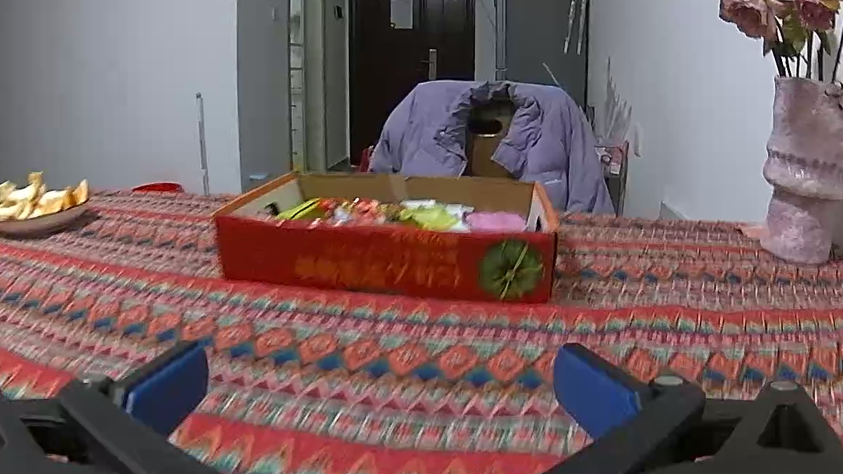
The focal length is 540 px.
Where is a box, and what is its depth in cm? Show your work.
Position in the image: (374, 258)
Opposite edges: (216, 225), (555, 243)
Size in pixels = sqrt((555 - 216)**2 + (243 - 225)**2) = 339 px
Real size ~ 32.0 cm
Distance = focal length * real size / size in pixels = 540 * 32.0 / 339 = 51.0 cm
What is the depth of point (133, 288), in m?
0.499
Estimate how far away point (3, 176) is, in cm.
343.9
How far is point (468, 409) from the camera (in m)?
0.322
